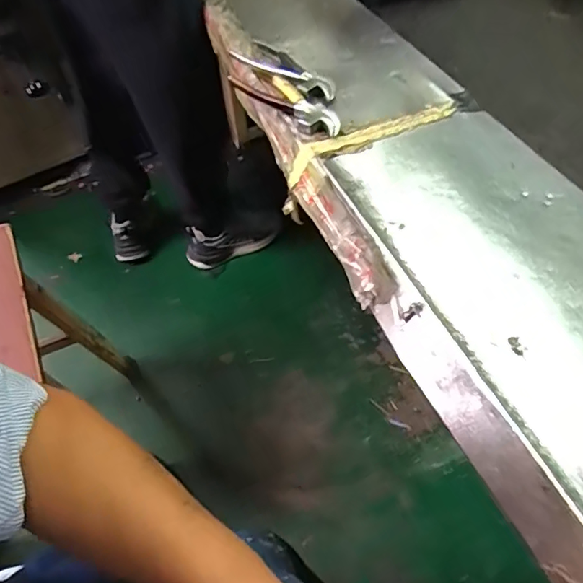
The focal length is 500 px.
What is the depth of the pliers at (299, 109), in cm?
62.6
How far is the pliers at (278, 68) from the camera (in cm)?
66.6
